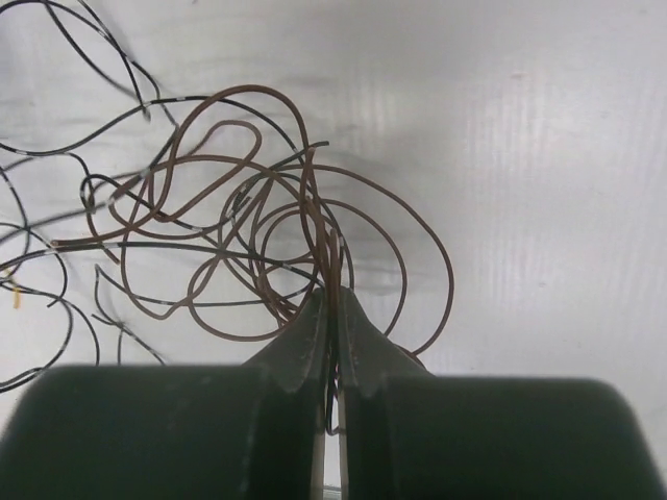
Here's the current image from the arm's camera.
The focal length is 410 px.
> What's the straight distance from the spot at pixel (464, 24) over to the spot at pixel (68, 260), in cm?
The distance is about 23 centimeters.
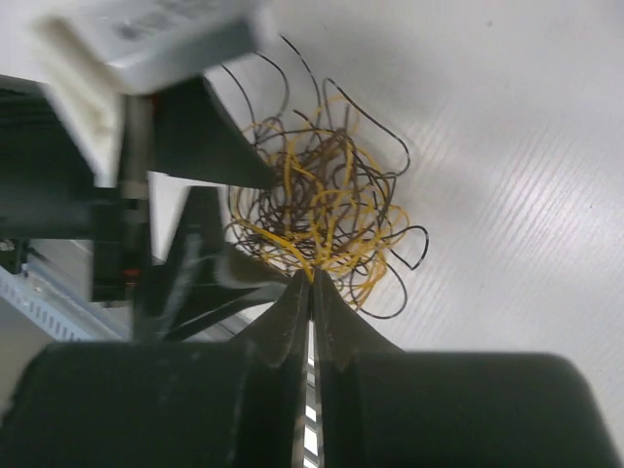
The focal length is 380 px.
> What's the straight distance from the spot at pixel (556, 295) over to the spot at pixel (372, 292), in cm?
The distance is about 12 centimeters.
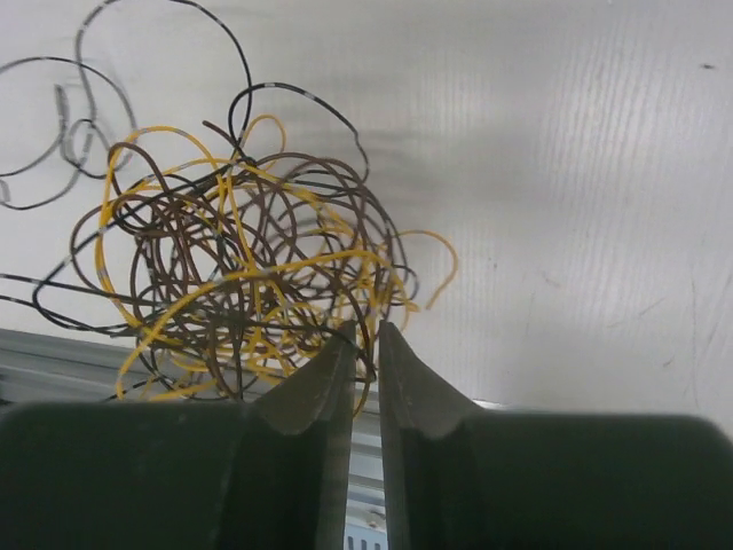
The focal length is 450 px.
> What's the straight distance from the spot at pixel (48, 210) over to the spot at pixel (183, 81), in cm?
The distance is about 16 centimeters.
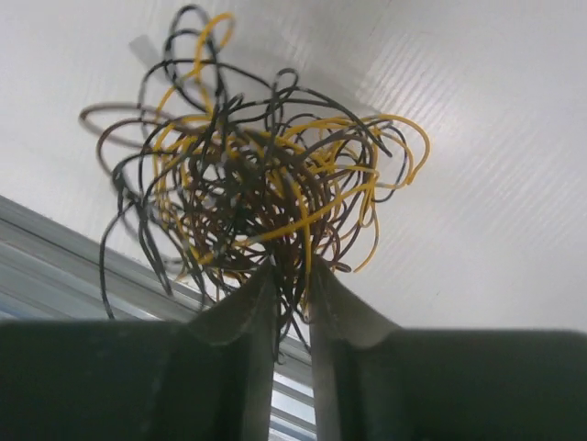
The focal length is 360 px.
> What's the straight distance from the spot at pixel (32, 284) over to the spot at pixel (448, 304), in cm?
The distance is about 31 centimeters.
